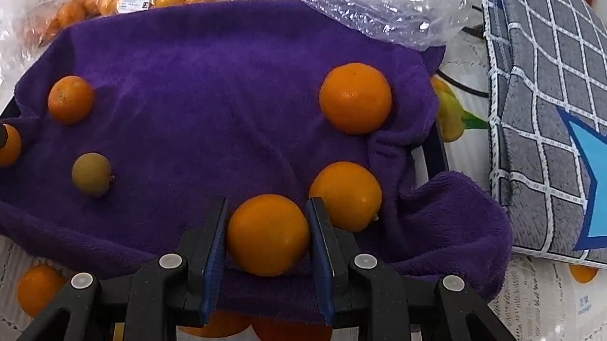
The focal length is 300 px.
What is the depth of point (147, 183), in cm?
16.6
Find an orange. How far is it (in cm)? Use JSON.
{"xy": [354, 96], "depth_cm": 15.4}
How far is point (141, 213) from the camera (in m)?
0.155
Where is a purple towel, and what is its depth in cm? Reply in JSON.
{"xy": [207, 103], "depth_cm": 20.2}
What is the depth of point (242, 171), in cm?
16.5
